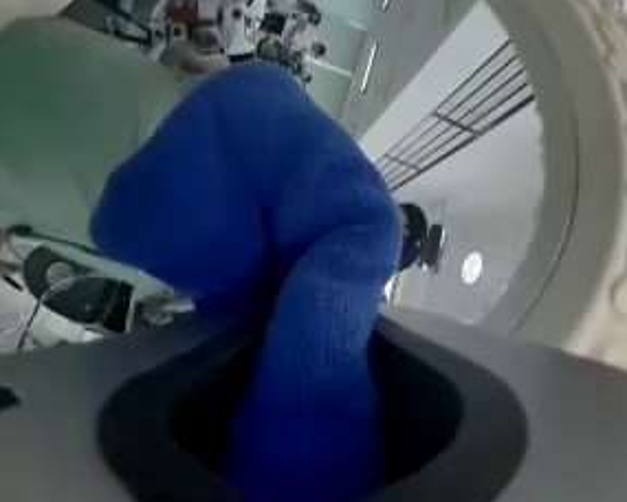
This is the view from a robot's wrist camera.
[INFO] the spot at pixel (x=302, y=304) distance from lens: 9.1 centimetres
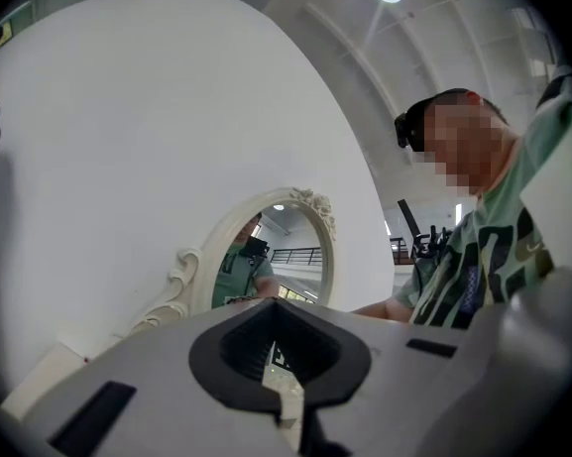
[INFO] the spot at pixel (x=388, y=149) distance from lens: 397.4 centimetres
